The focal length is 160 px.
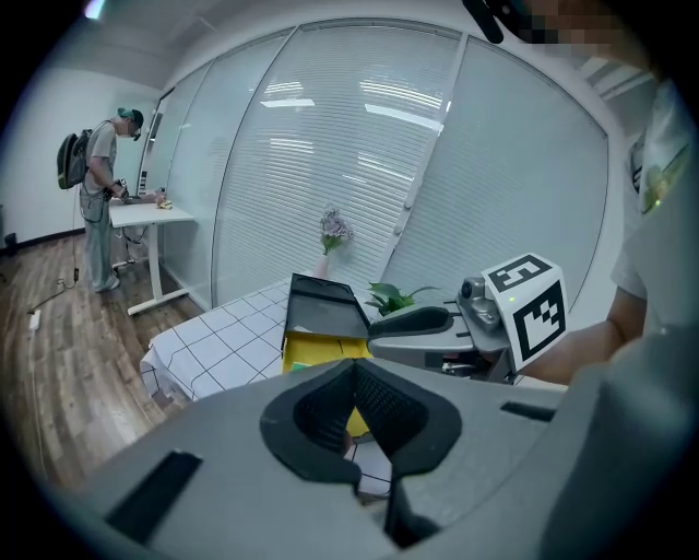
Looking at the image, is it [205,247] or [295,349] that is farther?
[205,247]

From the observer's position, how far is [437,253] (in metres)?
0.633

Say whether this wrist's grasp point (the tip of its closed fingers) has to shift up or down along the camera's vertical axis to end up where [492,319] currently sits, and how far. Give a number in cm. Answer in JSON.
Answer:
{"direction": "up", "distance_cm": 1.8}

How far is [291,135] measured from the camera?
2.122 ft

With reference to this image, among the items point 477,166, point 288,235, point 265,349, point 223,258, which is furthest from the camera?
point 223,258

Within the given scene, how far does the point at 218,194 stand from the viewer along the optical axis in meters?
0.826

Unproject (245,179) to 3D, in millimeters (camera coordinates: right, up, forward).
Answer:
(-607, 577, 773)

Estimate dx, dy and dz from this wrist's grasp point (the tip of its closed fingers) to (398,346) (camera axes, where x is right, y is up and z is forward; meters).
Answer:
(0.035, -0.006, 0.029)

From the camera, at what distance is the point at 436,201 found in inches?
22.94

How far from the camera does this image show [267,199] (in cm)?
77.2

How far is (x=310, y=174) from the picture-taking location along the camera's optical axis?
683 mm

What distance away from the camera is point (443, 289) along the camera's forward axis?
66.1cm

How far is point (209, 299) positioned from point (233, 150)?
112.1 centimetres

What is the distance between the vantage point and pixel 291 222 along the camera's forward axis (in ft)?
2.532

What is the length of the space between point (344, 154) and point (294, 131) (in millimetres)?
320

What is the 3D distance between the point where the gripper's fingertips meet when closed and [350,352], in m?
0.307

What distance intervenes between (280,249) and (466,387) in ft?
2.961

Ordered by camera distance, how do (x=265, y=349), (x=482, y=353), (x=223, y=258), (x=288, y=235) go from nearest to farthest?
1. (x=482, y=353)
2. (x=265, y=349)
3. (x=288, y=235)
4. (x=223, y=258)

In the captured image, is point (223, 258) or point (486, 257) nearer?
point (486, 257)

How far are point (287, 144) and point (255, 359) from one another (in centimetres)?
93.0

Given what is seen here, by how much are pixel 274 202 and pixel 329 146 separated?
0.389 meters

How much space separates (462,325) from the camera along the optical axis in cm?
14.0

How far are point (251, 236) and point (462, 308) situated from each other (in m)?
1.022

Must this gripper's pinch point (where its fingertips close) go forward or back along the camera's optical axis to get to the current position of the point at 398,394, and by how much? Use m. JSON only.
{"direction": "back", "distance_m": 0.045}

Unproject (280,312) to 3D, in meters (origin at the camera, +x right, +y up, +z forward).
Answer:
(-0.199, -0.092, 0.441)

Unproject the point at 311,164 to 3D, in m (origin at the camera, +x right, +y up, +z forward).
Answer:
(-0.180, 0.538, 0.670)
